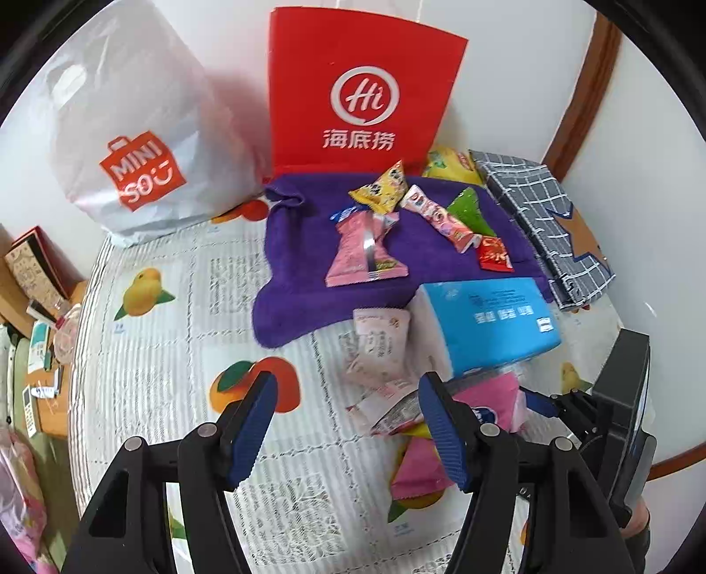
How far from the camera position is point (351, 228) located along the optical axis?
273 millimetres

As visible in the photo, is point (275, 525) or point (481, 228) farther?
point (481, 228)

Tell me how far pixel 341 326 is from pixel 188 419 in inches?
6.75

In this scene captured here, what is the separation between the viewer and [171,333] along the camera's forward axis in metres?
0.232

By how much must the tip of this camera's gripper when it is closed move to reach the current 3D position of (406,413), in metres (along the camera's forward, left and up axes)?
(0.057, -0.044, -0.044)

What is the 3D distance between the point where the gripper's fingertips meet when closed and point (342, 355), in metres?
0.118

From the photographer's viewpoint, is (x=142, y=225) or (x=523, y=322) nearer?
(x=523, y=322)

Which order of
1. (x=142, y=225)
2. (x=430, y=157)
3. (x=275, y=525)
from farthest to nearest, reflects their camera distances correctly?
1. (x=430, y=157)
2. (x=142, y=225)
3. (x=275, y=525)

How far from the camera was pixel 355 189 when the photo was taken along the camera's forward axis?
1.184 ft

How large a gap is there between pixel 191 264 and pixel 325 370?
0.199m

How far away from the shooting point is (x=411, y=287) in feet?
0.835

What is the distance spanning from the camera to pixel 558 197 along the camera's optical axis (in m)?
0.417

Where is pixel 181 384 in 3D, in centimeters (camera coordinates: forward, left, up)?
(20.9, 15.4, -7.2)

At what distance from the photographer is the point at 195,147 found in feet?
0.707

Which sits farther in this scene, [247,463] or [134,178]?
[134,178]

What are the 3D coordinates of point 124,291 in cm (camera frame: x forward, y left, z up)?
(24.6, 27.1, 1.8)

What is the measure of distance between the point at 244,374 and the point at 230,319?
0.059 meters

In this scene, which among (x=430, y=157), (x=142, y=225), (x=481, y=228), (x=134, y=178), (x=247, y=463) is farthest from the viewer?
(x=430, y=157)

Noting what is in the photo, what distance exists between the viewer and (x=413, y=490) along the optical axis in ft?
0.601

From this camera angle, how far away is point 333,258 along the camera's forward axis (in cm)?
30.2

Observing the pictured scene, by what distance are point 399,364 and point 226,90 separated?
17.30 inches

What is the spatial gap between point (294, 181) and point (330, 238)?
0.330 ft

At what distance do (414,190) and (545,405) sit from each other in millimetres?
328

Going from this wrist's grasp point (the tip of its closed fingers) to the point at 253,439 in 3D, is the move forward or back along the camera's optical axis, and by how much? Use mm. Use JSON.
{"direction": "back", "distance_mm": 49}

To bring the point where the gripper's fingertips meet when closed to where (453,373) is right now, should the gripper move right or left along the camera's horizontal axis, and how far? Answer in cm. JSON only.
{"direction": "right", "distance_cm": 8.2}

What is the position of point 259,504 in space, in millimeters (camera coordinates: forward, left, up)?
(166, 71, -159)

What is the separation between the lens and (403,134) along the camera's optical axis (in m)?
0.310
